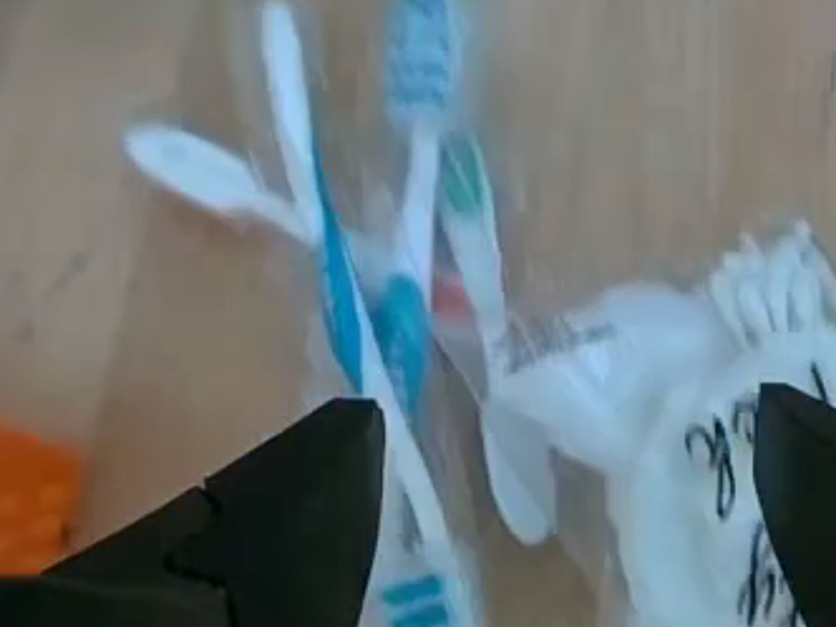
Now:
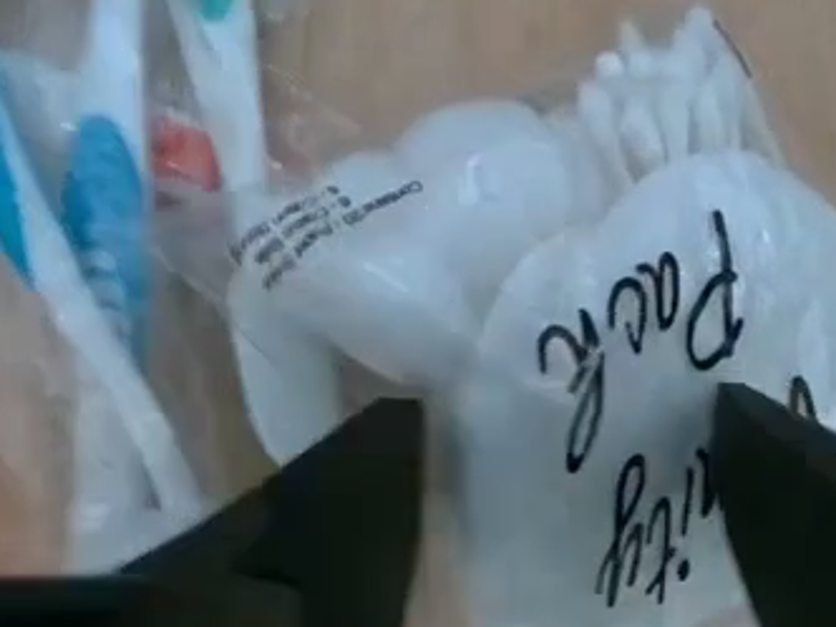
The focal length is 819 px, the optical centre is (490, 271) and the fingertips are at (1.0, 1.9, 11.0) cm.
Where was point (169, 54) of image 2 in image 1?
[441, 236]
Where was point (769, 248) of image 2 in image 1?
out of view
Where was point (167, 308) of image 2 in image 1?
[439, 405]
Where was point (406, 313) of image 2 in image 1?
[596, 417]
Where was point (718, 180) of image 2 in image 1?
[812, 345]
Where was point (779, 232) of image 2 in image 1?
out of view
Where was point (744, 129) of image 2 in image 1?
[832, 315]
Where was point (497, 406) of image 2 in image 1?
[658, 480]
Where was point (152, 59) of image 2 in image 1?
[436, 238]
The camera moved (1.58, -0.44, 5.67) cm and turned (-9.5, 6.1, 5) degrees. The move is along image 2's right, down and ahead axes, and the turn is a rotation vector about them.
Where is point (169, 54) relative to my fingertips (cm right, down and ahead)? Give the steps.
Match in image 1: (441, 236)
Lens distortion: small
Corrected for the turn = (441, 236) rotated by (9.5, -6.1, -5) degrees = (341, 105)
Shift in x = 341 − 169 = 172 px
Pixels from centre = 341 − 490 = -149 px
Depth = (focal length × move right − pixels from centre × move ahead) / shift = (819 × 1.58 − (-149) × 5.67) / 172 = (1294.02 − (-844.83)) / 172 = 2138.85 / 172 = 12.4 cm
Right of the camera = (x − centre x) × depth / focal length = (169 − 490) × 12.4 / 819 = -4.9 cm
Down from the camera = (y − centre y) × depth / focal length = (54 − 271) × 12.4 / 819 = -3.3 cm
From the fingertips = (right, down, depth) − fingertips = (-4.9, -3.3, 12.4) − (1.0, 1.9, 11.0) = (-5.9, -5.2, 1.4) cm
Between the fingers? no
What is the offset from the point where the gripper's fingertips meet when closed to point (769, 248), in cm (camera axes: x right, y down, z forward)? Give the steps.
Match in image 1: out of view, so can't triangulate
Estimated depth ≈ 10.8 cm
Right of the camera = (x − centre x) × depth / focal length = (769 − 490) × 10.8 / 819 = 3.7 cm
Down from the camera = (y − centre y) × depth / focal length = (248 − 271) × 10.8 / 819 = -0.3 cm
From the fingertips = (right, down, depth) − fingertips = (3.7, -0.3, 10.8) − (1.0, 1.9, 11.0) = (2.7, -2.2, -0.2) cm
Between the fingers? no
